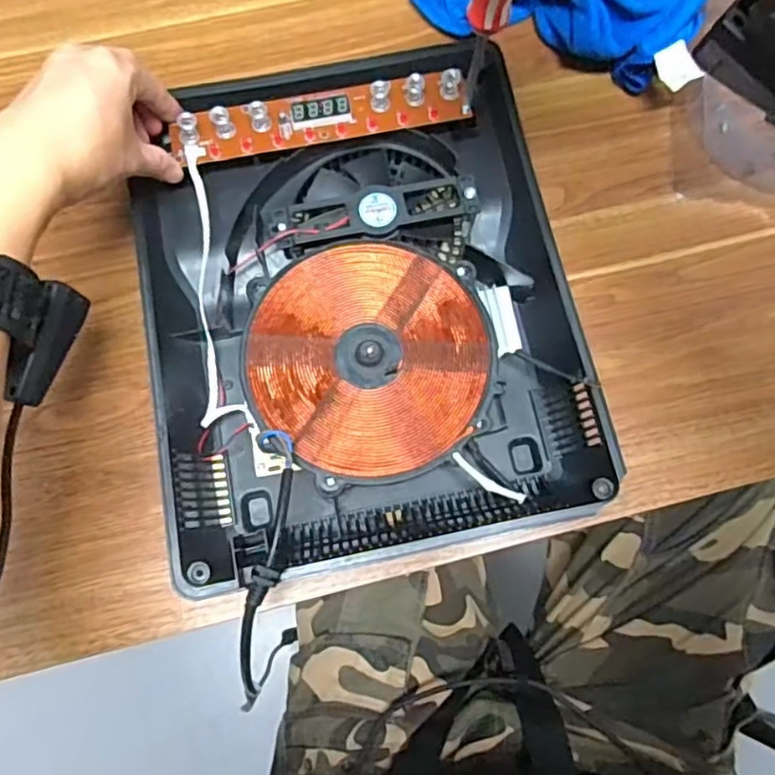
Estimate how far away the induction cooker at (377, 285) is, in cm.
44.5
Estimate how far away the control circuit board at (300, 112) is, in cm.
45.9
